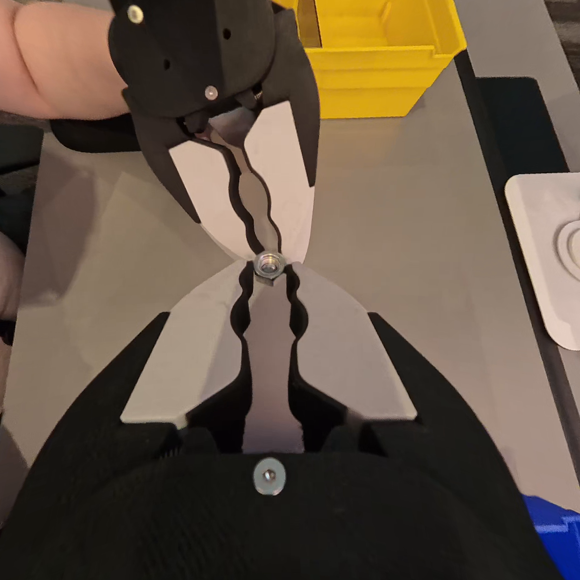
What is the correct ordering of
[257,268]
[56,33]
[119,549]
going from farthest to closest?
[56,33], [257,268], [119,549]

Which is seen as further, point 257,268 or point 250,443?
point 250,443

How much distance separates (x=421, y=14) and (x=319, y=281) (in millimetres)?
435

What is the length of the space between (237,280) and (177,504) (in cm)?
7.6

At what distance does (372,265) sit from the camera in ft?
1.13

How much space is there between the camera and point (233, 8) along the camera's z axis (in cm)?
11.1

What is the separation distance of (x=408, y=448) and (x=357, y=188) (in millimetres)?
350

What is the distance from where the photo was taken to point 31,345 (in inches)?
11.12

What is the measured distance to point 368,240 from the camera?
0.35 m

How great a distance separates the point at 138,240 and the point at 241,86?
0.25 meters

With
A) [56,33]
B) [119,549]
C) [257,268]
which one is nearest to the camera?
[119,549]

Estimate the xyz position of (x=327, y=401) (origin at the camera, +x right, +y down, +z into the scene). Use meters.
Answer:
(0.009, 0.026, 0.069)

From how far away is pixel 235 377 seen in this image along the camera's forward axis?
0.239ft

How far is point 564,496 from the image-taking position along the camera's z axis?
12.28 inches

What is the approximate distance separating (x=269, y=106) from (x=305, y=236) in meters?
0.07

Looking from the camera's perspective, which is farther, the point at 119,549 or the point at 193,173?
the point at 193,173

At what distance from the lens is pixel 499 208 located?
1.253ft

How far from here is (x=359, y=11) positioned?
419 millimetres

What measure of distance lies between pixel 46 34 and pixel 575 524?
23.33 inches

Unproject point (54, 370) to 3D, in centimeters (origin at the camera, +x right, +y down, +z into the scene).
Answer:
(-24.4, 8.3, 28.0)

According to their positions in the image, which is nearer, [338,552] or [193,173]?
[338,552]

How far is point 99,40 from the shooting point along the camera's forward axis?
0.23 meters

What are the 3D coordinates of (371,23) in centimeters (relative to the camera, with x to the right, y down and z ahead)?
(12.5, -41.3, 42.9)
